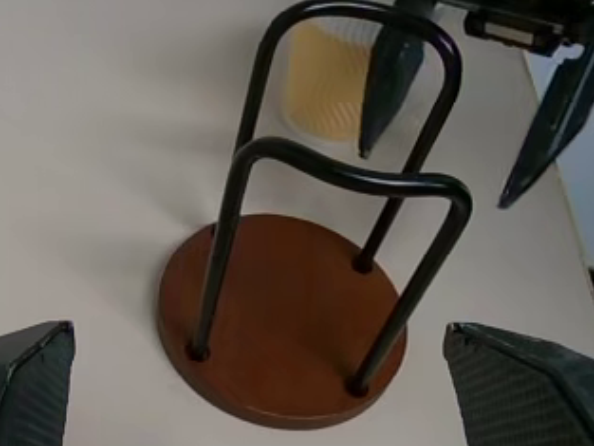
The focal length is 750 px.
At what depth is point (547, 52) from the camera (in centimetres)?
29.7

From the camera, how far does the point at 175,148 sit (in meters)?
0.37

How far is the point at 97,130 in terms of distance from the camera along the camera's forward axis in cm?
36.4

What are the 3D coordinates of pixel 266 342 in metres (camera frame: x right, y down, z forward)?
(-0.012, 0.048, 0.301)

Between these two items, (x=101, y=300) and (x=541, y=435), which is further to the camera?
(x=101, y=300)

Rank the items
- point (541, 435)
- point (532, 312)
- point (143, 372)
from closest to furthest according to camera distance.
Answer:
point (541, 435)
point (143, 372)
point (532, 312)

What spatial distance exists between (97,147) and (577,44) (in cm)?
20.7

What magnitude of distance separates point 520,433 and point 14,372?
0.06 meters

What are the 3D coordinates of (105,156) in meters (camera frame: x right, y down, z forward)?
(-0.091, -0.032, 0.354)

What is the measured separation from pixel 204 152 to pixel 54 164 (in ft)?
0.24

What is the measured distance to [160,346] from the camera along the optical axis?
0.29 metres

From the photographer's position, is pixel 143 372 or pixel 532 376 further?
pixel 143 372

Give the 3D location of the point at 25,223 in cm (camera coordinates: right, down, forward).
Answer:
(-11.8, -0.1, 31.7)

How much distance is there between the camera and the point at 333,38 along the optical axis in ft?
1.16

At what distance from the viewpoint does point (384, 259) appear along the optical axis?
355 millimetres

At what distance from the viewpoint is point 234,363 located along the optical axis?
0.29 metres

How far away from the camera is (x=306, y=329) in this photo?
0.31 m

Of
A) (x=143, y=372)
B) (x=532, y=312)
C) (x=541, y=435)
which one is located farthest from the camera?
(x=532, y=312)

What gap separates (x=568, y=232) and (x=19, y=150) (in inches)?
10.75

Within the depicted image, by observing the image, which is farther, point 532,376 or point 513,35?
point 513,35

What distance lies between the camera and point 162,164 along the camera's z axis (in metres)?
0.36

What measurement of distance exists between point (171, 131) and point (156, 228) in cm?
6.5

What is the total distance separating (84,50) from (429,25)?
0.22m
